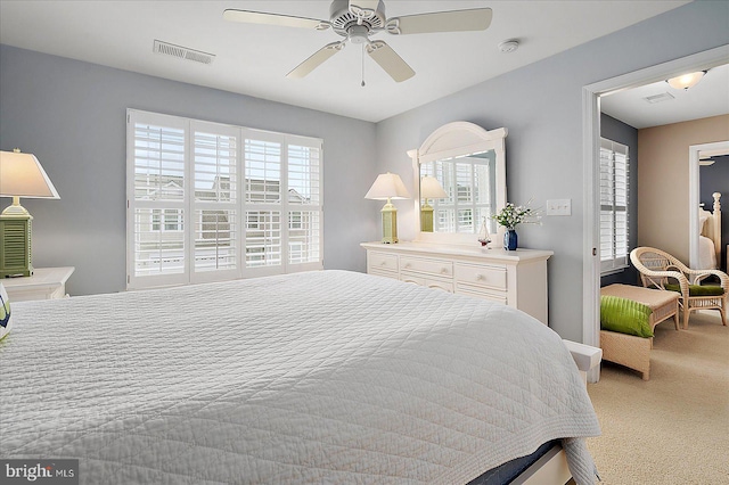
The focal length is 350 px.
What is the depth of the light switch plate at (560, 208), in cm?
279.3
